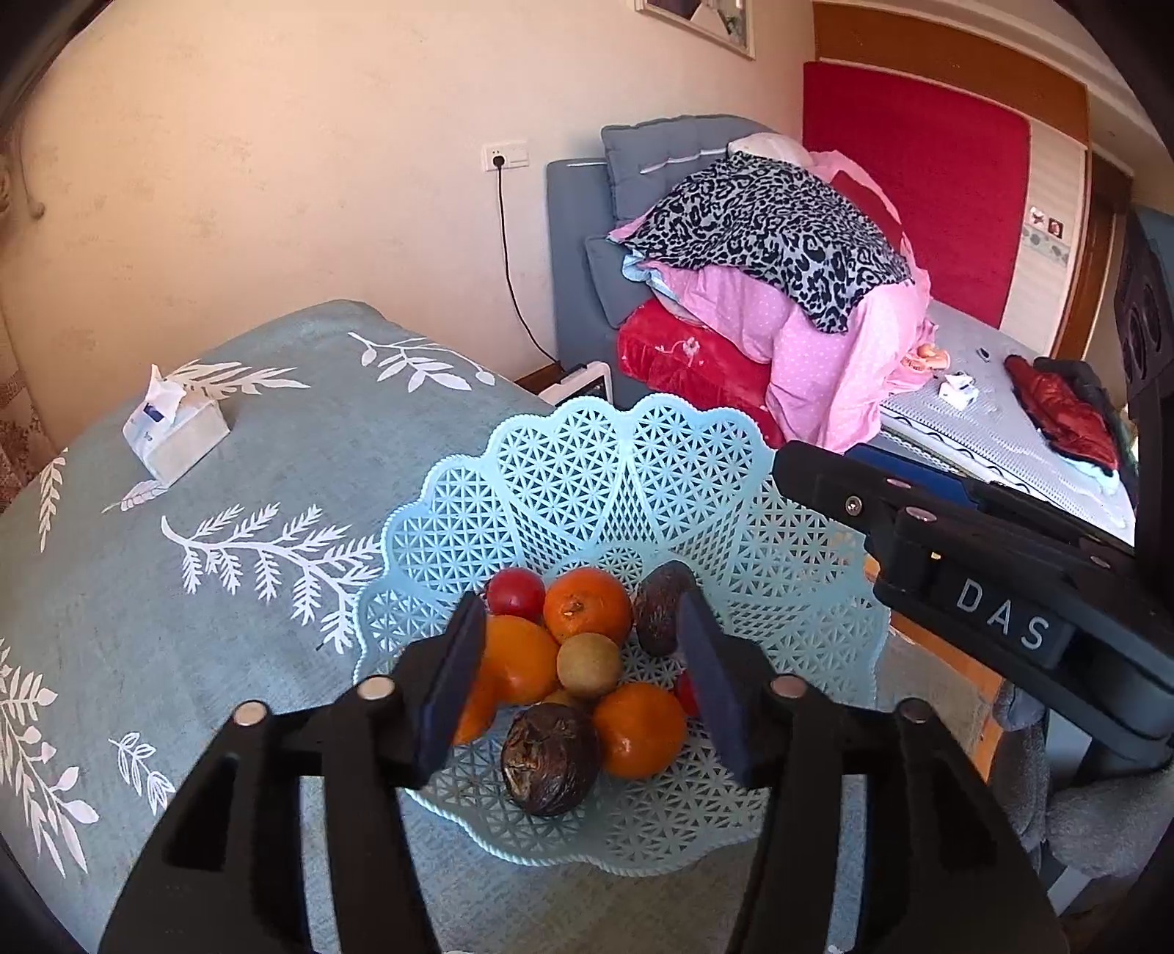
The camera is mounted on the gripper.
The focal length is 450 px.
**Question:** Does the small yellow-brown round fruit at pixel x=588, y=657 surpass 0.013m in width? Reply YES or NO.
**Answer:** YES.

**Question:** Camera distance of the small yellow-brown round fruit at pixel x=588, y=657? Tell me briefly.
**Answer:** 0.158m from the camera.

